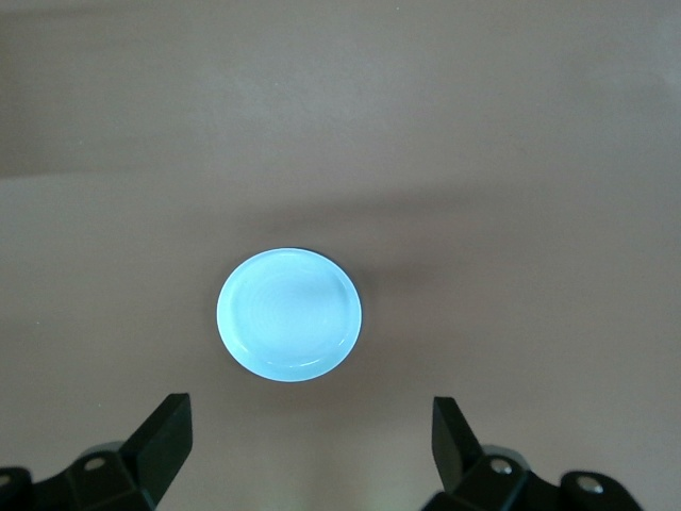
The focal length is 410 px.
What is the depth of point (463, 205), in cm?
52.1
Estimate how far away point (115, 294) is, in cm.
53.0
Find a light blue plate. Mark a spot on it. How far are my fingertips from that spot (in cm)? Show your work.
Where the fingertips would meet: pixel (316, 407), depth ≈ 16.4 cm
Light blue plate: pixel (288, 314), depth ≈ 54.5 cm
Ahead = object depth − fingertip depth = 54.5 − 16.4 = 38.1 cm
Right of the fingertips ≈ -6.1 cm
Down from the fingertips ≈ 1.6 cm
Straight-line distance = √(ahead² + right² + down²) = √(38.1² + (-6.1)² + 1.6²) = 38.6 cm
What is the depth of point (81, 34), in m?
0.46
